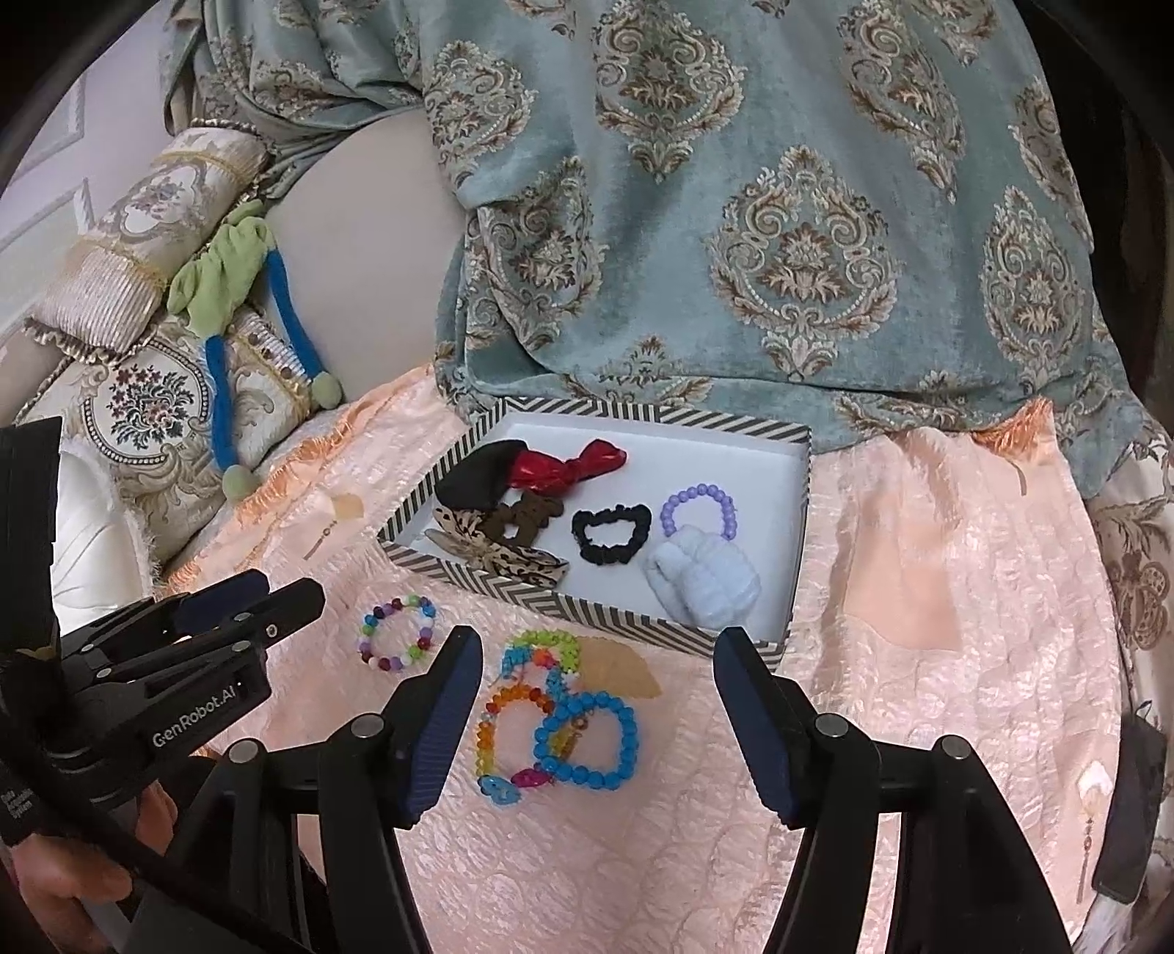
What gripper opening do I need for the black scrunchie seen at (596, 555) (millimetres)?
58 millimetres
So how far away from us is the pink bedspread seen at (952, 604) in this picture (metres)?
0.248 metres
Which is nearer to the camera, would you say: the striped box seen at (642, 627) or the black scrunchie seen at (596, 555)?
The striped box
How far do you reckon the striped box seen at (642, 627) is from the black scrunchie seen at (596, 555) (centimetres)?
8.4 centimetres
